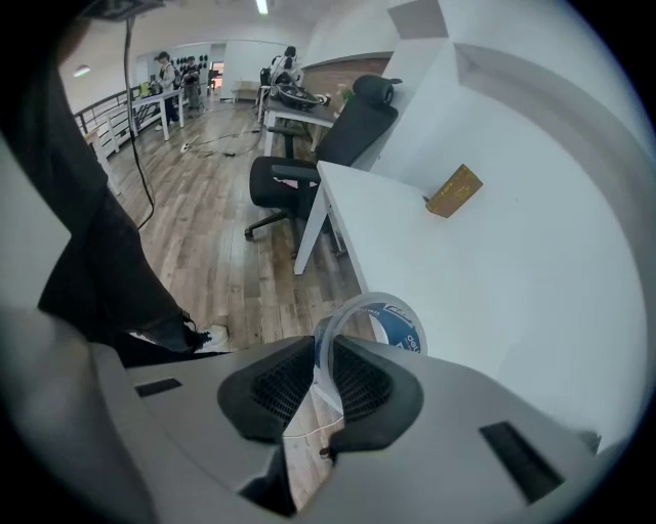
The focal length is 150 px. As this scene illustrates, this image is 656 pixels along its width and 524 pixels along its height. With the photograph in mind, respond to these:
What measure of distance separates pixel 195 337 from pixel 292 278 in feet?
2.16

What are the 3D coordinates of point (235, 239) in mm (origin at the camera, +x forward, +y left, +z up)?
(1033, 674, 140)

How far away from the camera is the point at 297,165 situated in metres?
0.95

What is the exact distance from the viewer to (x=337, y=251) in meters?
1.21

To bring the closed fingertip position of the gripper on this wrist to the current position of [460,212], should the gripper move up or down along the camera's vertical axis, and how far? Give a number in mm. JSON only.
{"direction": "up", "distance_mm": 261}

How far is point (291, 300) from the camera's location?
0.94 metres

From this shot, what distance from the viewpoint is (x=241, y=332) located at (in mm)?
762

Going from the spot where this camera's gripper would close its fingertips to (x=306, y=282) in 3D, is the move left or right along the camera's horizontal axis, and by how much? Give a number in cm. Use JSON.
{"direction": "left", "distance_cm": 13.1}

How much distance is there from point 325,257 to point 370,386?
1.12 metres

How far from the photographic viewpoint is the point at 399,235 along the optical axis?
0.38 m

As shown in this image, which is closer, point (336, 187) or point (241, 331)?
point (336, 187)

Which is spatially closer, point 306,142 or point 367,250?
point 367,250

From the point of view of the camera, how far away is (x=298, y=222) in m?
1.26

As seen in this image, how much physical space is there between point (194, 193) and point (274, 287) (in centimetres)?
122.0

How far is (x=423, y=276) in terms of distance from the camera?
1.085 feet

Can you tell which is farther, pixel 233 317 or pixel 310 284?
pixel 310 284

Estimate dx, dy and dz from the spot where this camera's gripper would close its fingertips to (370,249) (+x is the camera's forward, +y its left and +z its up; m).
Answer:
(0.209, -0.097, 0.074)

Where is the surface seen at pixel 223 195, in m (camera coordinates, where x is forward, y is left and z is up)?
(1.210, 0.947, 0.579)

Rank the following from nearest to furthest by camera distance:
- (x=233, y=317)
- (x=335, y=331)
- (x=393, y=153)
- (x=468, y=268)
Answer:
(x=335, y=331) < (x=468, y=268) < (x=393, y=153) < (x=233, y=317)

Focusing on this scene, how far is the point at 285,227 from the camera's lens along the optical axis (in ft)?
4.00

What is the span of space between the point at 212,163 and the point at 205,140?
871 millimetres

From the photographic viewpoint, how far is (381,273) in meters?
0.29

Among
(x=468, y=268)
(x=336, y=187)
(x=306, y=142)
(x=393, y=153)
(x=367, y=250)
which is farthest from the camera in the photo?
(x=306, y=142)

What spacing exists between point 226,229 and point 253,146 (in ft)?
5.20

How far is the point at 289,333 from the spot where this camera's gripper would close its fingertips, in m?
0.85

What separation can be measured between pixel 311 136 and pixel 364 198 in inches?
103.58

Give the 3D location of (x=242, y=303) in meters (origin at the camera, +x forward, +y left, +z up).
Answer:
(0.842, 0.509, -0.266)
